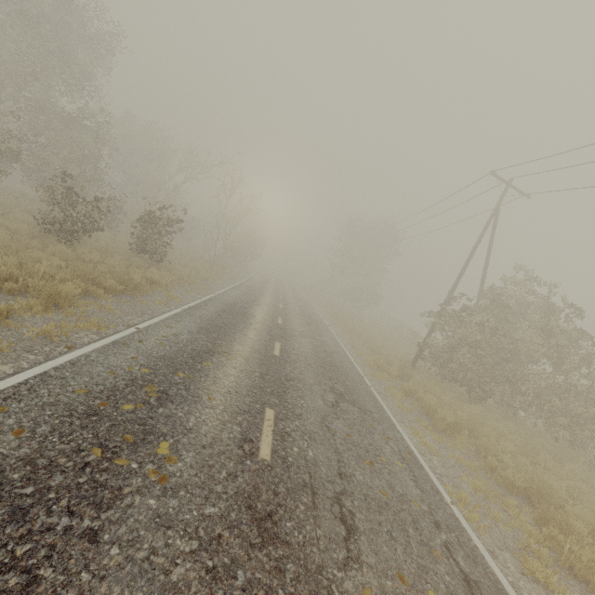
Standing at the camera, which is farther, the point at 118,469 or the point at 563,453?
the point at 563,453

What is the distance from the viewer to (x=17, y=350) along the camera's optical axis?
4988 mm

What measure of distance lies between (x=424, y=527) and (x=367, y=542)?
4.34 ft

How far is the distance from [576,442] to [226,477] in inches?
557

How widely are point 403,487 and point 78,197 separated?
50.8 feet

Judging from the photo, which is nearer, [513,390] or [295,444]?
[295,444]

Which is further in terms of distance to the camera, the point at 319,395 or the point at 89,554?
the point at 319,395

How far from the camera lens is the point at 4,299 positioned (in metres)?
6.47

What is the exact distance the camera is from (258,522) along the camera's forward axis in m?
3.30

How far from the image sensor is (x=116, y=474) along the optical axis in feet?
10.5

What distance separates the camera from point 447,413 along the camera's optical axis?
935cm

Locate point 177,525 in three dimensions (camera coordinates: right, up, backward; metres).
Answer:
(-1.18, -2.23, -2.91)

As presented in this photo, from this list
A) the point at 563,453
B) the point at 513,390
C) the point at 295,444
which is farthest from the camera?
the point at 513,390

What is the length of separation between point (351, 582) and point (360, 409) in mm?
4943

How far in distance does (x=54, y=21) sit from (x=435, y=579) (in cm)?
2609

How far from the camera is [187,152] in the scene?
24641mm

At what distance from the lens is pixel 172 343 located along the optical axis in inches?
283

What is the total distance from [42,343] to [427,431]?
9.68 m

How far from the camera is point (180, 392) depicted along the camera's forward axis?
5207mm

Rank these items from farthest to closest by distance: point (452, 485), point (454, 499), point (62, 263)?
point (62, 263) > point (452, 485) > point (454, 499)

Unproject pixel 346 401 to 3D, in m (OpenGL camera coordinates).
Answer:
(1.32, -2.79, -8.02)

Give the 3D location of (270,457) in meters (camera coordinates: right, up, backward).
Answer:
(-0.41, -2.39, -4.43)
